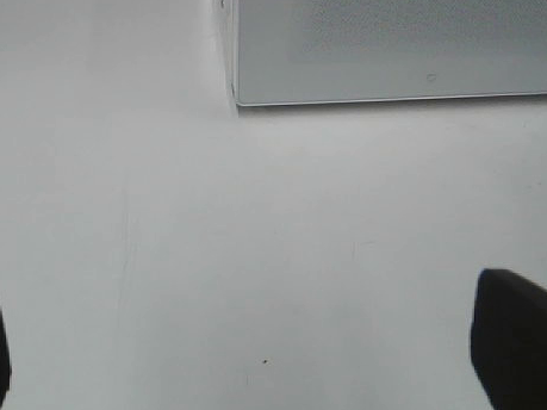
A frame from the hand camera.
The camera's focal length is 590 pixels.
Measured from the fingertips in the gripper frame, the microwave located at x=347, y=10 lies 8 cm right, 3 cm up and 34 cm forward.
